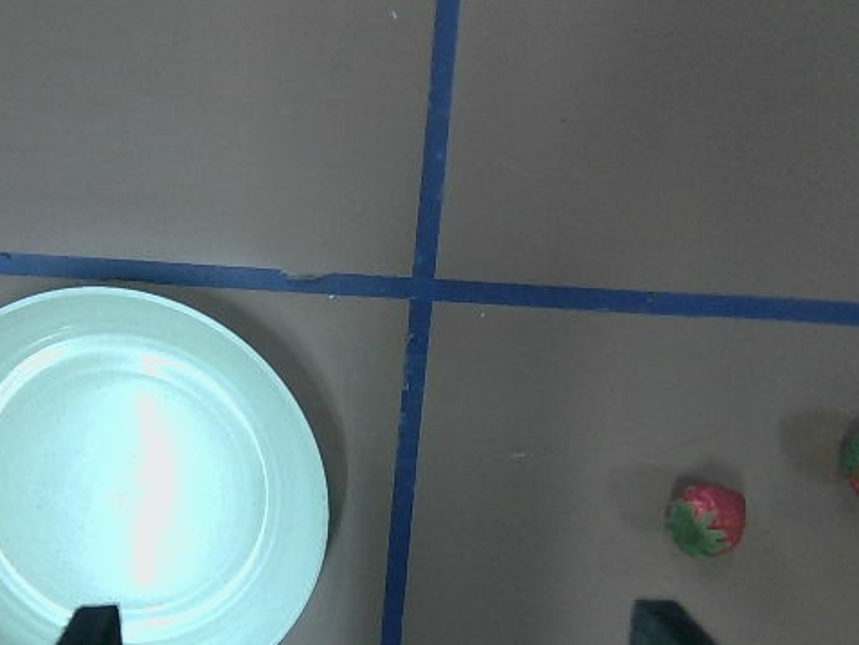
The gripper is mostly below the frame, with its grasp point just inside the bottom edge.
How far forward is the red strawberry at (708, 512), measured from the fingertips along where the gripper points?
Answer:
20.4 cm
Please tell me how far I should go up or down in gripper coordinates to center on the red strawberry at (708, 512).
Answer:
down by 4.4 cm
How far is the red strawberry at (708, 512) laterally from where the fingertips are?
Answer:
right by 15.5 cm
